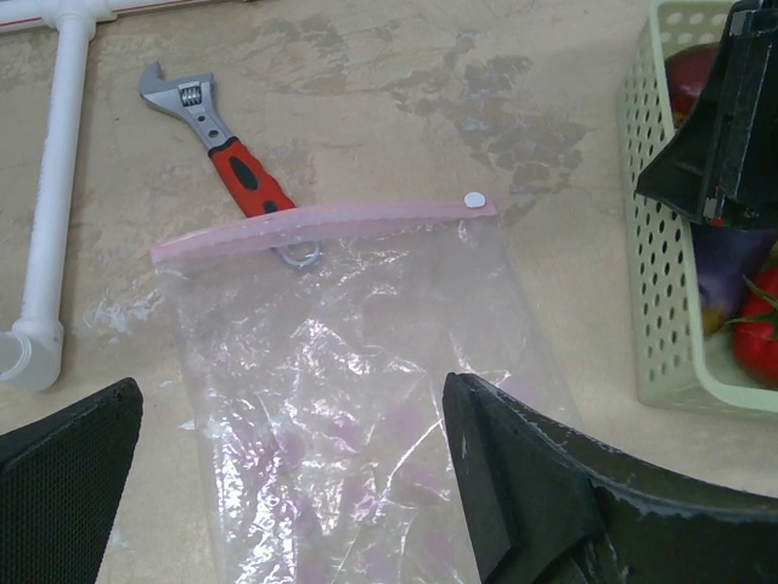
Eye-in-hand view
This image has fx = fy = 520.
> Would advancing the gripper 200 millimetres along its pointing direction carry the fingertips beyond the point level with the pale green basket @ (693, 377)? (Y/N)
Y.
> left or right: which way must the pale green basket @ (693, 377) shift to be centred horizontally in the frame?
Left.
